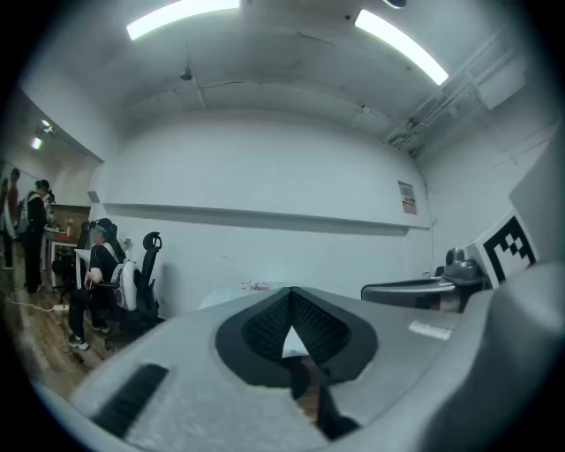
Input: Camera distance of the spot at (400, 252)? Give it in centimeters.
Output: 174.9cm
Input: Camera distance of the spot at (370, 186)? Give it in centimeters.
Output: 167.0cm
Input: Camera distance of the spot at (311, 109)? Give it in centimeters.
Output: 164.4cm
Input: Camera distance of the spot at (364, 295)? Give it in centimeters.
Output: 14.2cm
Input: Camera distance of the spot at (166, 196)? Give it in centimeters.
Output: 124.3cm
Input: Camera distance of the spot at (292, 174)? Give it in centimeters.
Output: 151.0cm
